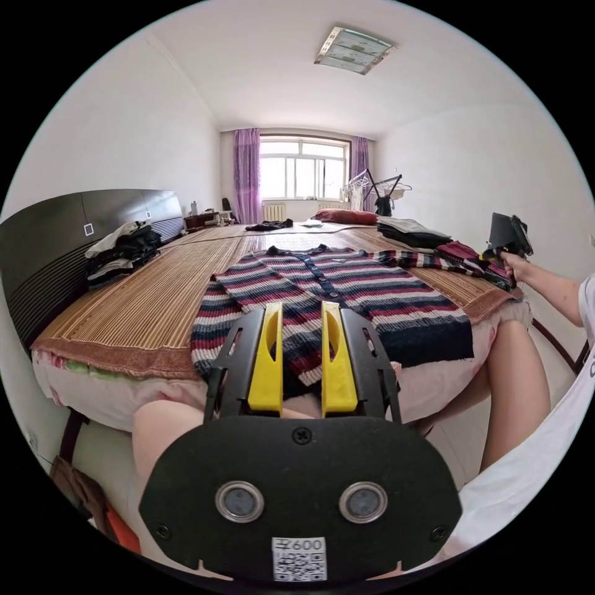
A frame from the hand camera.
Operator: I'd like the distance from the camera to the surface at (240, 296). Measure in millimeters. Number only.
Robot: 513
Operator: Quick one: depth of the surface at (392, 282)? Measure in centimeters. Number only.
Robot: 61.9
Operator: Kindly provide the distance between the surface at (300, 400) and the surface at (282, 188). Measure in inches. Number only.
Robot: 232.1
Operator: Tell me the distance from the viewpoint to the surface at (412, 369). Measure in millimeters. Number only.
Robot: 317
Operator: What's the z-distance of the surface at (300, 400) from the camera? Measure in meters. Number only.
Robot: 0.272
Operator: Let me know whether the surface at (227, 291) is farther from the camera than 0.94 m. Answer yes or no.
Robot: No.
